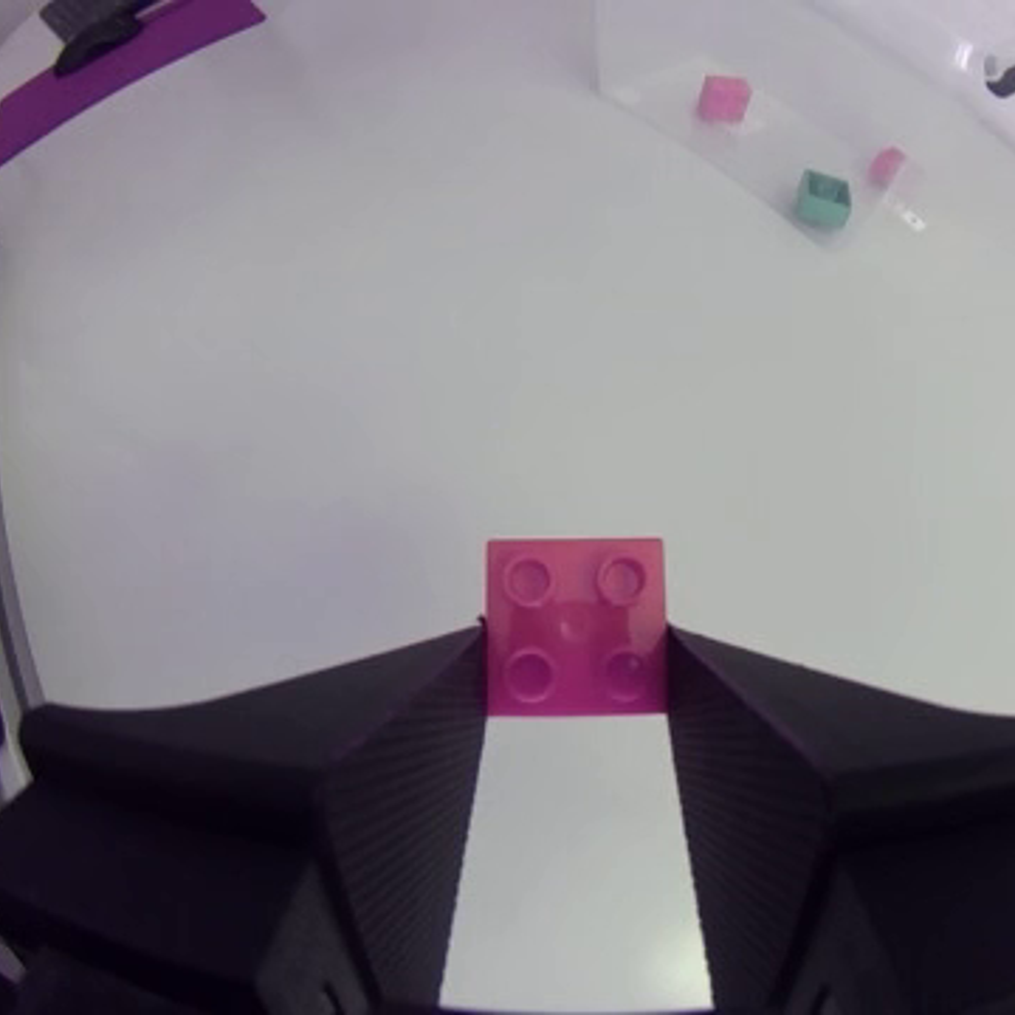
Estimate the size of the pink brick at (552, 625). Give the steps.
True size ≈ 3.0 cm
Edge pixels: (486, 625), (663, 625)
Size in the image = 663 − 486 = 177 px
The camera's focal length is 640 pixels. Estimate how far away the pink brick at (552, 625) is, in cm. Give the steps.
Depth = focal length × true size ÷ size in the image = 640 × 3.0 ÷ 177 = 10.8 cm
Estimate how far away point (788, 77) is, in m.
0.305
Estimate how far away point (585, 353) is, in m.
0.319
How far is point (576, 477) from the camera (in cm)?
28.9
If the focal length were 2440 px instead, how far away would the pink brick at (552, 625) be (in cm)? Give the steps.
Depth = focal length × true size ÷ size in the image = 2440 × 3.0 ÷ 177 = 41.4 cm
